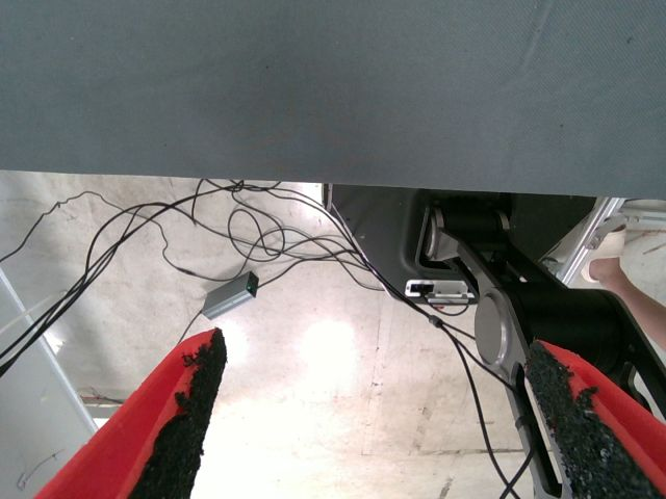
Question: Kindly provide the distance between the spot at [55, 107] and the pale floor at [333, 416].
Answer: roughly 2.06 m

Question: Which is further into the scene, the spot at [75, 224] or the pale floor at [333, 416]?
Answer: the pale floor at [333, 416]

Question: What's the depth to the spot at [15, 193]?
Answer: roughly 1.23 m

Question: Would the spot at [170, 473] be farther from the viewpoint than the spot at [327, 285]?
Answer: nope

